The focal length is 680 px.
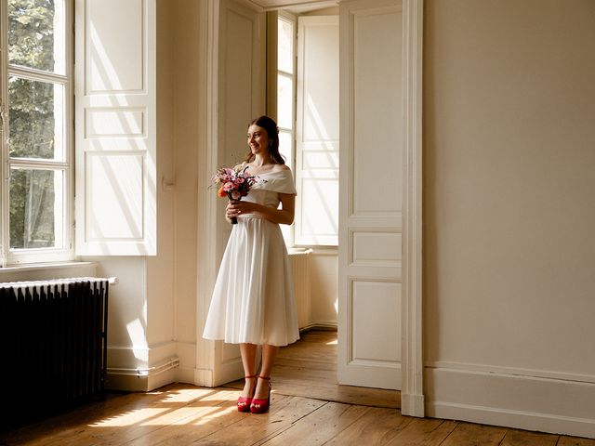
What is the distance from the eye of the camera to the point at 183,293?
15.3 ft

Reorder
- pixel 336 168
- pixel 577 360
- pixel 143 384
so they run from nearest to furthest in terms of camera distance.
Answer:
pixel 577 360 → pixel 143 384 → pixel 336 168

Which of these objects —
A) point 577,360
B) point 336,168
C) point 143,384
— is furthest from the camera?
point 336,168

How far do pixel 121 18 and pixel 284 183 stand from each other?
157 centimetres

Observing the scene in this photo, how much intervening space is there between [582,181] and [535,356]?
0.98m

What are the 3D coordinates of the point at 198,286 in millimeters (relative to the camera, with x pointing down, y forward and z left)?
(436, 4629, 678)

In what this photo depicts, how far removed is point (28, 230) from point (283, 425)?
1.99 metres

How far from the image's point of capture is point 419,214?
13.0 ft

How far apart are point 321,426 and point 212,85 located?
2.33 meters

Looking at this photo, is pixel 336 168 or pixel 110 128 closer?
pixel 110 128

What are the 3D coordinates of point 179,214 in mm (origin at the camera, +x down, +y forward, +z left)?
(-61, 4641, 808)

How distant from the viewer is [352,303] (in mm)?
4688

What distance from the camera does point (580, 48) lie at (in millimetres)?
3605

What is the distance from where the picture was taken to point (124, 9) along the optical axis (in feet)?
14.5

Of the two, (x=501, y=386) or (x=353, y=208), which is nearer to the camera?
(x=501, y=386)

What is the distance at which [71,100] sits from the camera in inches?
177

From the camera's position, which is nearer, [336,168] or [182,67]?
[182,67]

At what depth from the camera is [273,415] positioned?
3.93 metres

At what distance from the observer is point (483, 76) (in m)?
3.83

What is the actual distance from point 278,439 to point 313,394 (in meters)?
0.98

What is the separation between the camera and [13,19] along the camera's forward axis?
4.12 m

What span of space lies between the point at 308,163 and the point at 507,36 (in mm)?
3331

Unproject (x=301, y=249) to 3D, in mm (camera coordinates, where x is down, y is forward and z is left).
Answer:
(271, 6910, -43)
